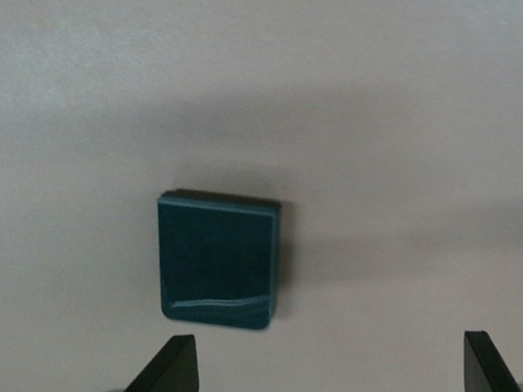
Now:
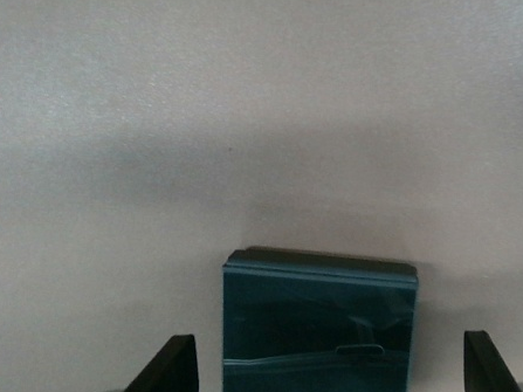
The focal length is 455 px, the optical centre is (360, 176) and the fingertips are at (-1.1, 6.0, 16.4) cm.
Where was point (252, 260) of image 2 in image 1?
[180, 197]
